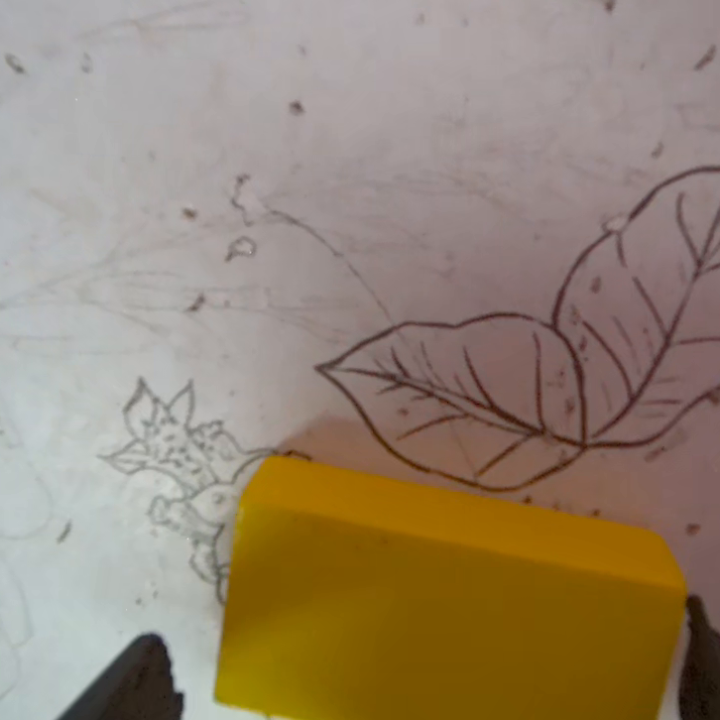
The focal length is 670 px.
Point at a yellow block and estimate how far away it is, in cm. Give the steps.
Pixel: (469, 625)
Opposite edges: (229, 576), (669, 665)
Size in the image = √((669 − 229)² + (665 − 576)²) = 449 px
Actual size ≈ 6.0 cm
Depth = focal length × actual size ÷ size in the image = 670 × 6.0 ÷ 449 = 9.0 cm
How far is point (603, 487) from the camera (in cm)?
10.2
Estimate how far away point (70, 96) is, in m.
0.098
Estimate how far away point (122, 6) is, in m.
0.096
